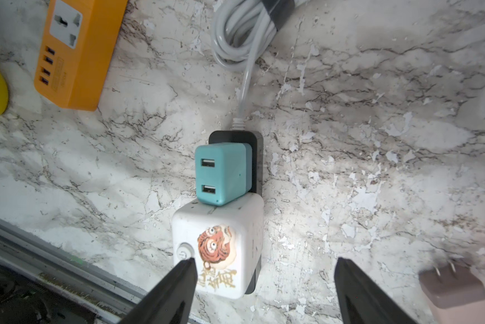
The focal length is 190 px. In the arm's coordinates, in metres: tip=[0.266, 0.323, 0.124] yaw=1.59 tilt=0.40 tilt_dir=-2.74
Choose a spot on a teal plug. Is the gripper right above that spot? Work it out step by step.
Teal plug: at (222, 160)
Spot straight below the gripper: (277, 203)
Error right in the image ≈ -0.035 m
Error up in the image ≈ 0.050 m
Image right, in the arm's axes = (cos(yaw), sin(yaw)) = (cos(1.59), sin(1.59)) = (-0.019, 1.000)
Image up, in the arm's axes = (-sin(yaw), cos(yaw)) = (-1.000, -0.019)
Move = error right * image right + error up * image up = -0.035 * (-0.019, 1.000) + 0.050 * (-1.000, -0.019) = (-0.049, -0.036) m
Target = tip + move = (0.266, 0.323) + (-0.049, -0.036) = (0.217, 0.287) m
Distance to move = sqrt((-0.049)^2 + (-0.036)^2) = 0.061 m
Lined up (within 0.02 m)? 0.061 >= 0.02, so no
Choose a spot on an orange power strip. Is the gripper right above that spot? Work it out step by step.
Orange power strip: at (83, 23)
Spot straight below the gripper: (277, 203)
Error right in the image ≈ -0.195 m
Error up in the image ≈ 0.172 m
Image right, in the arm's axes = (cos(yaw), sin(yaw)) = (cos(1.59), sin(1.59)) = (-0.019, 1.000)
Image up, in the arm's axes = (-sin(yaw), cos(yaw)) = (-1.000, -0.019)
Move = error right * image right + error up * image up = -0.195 * (-0.019, 1.000) + 0.172 * (-1.000, -0.019) = (-0.168, -0.198) m
Target = tip + move = (0.266, 0.323) + (-0.168, -0.198) = (0.098, 0.125) m
Distance to move = sqrt((-0.168)^2 + (-0.198)^2) = 0.260 m
Lined up (within 0.02 m)? 0.260 >= 0.02, so no
